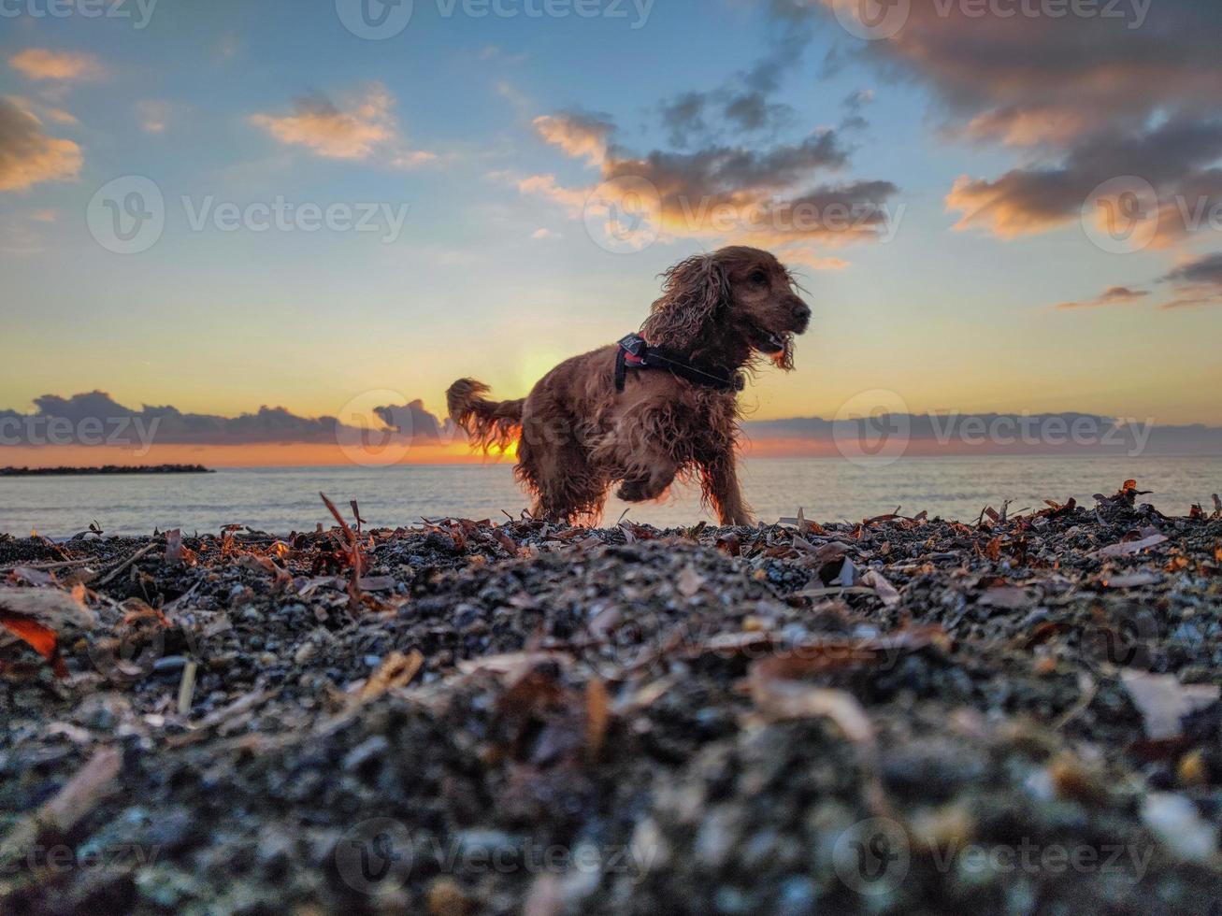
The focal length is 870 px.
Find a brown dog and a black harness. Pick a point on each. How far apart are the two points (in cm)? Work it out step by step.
Brown dog: pixel (652, 401), depth: about 172.5 cm
Black harness: pixel (669, 363), depth: about 173.5 cm
Gap across the image: about 8.5 cm
Depth gap = 173.5 - 172.5 = 1.0 cm
Straight-line distance = sqrt(gap across the image^2 + depth gap^2) = sqrt(8.5^2 + 1.0^2) = 8.6 cm
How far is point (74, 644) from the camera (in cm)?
76.1
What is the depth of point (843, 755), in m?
0.519
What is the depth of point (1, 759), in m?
0.657
